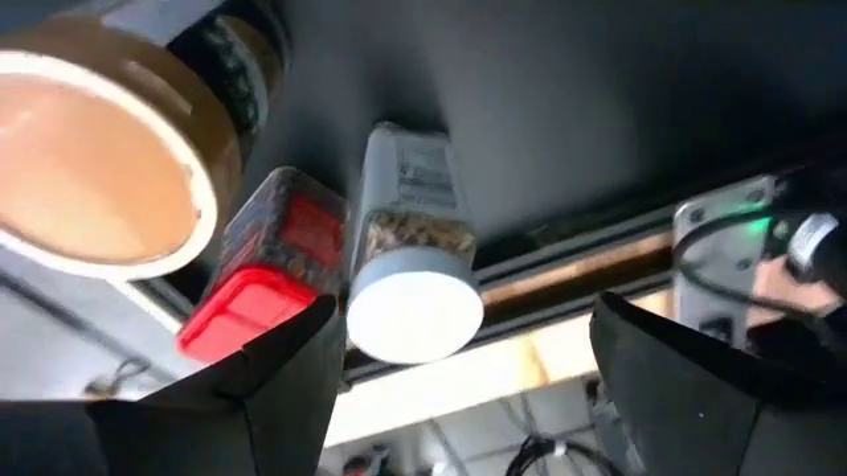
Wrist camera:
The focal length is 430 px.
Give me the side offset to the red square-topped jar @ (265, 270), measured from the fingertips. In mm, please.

left by 77mm

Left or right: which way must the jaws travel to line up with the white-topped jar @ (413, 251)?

left

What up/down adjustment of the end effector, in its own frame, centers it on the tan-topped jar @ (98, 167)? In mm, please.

up by 36mm

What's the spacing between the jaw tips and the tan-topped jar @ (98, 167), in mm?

106mm

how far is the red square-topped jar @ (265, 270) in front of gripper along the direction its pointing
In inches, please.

2.6in

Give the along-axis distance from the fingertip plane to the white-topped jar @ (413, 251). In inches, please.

1.9in

